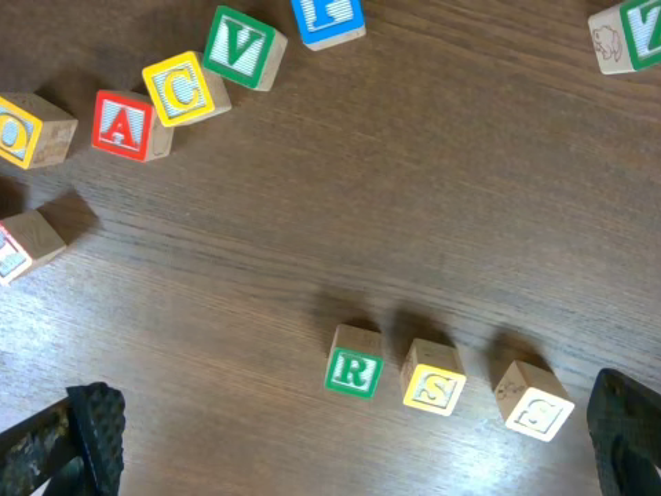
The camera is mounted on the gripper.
Q1. Cutting the photo along a vertical line between the green-bordered cube @ x=646, y=29 and the small cube @ x=536, y=405, which half, right or left, would the small cube @ x=536, y=405 end up in?
[1] right
[2] left
A1. [2] left

Q2. In this photo, which edge of the green-bordered cube @ x=646, y=29 faces toward the small cube @ x=536, y=405: left or right?
[1] right
[2] left
A2. [2] left

Q3. With a dark bar growing down from the image's top, would the green-bordered cube @ x=646, y=29 stay uncovered longer than the small cube @ x=536, y=405?
[1] yes
[2] no
A3. [2] no

Q4. With pixel rows counted downward from the top edge, which has the smaller row number, the green-bordered cube @ x=646, y=29 or the small cube @ x=536, y=405?
[1] the small cube
[2] the green-bordered cube
A4. [2] the green-bordered cube

